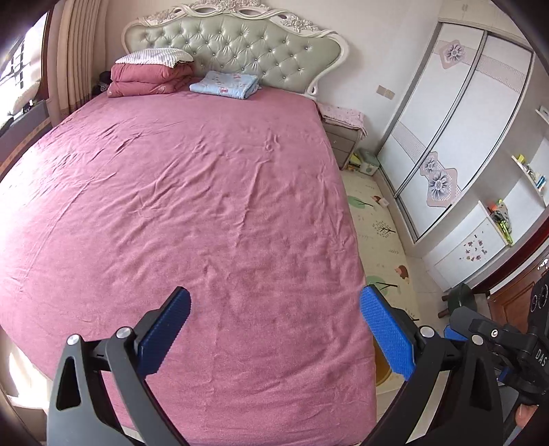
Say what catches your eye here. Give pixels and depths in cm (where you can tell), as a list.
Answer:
- small green stool [462, 298]
- pink sheet [192, 206]: 58.9 cm
- wardrobe [446, 137]: 112.0 cm
- nightstand [343, 144]: 174.9 cm
- bin [383, 374]: 63.8 cm
- green headboard [240, 45]

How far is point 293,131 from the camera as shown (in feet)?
3.49

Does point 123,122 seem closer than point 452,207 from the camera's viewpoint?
Yes

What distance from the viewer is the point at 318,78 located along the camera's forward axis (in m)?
1.49

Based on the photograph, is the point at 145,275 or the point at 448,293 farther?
the point at 448,293

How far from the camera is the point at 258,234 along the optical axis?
0.58 metres

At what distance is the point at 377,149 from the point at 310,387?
2.39 meters

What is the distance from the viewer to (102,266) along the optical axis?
394 mm

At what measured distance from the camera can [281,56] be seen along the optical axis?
1.34 meters

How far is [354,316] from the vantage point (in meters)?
0.49

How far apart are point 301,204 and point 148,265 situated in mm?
500

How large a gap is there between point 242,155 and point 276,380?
0.76 metres

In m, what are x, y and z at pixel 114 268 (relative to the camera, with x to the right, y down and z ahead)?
(-0.397, 0.096, 0.404)

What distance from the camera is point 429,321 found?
1131 millimetres

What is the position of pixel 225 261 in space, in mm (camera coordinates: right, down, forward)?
(-122, 78, 504)

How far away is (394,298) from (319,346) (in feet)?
3.42

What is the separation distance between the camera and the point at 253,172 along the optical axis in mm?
745

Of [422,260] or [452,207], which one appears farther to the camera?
[422,260]
